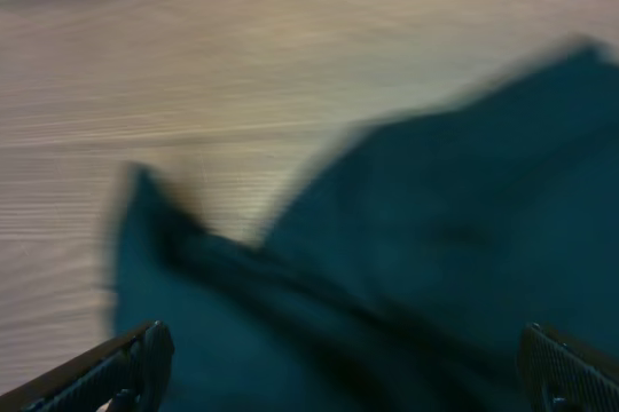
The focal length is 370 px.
Operator: Does the dark fabric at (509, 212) lie on the left-hand or right-hand side of the gripper?
Robot: Right
Operator: Determine the axial distance between the fingertips and the dark fabric.
Robot: Approx. 16.4 centimeters
